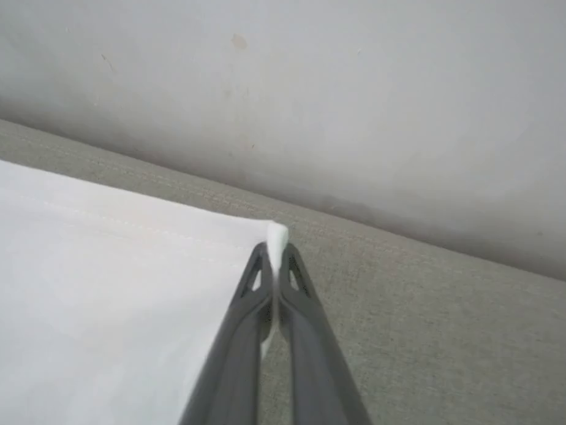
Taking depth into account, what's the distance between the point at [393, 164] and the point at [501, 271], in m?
0.108 m
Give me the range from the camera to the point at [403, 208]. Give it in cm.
30.3 cm
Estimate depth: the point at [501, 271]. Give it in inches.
8.1 in
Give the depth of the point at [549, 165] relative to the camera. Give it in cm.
20.2 cm
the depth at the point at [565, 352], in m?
0.176 m
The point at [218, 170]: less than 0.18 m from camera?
nope
